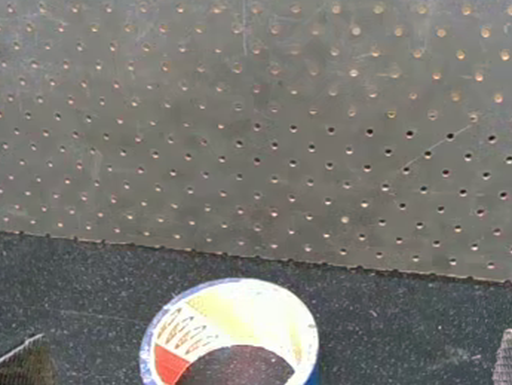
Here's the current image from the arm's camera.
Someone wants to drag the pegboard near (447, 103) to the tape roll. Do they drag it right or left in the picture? left
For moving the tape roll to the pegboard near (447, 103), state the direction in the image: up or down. up
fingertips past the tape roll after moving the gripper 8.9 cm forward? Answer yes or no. no
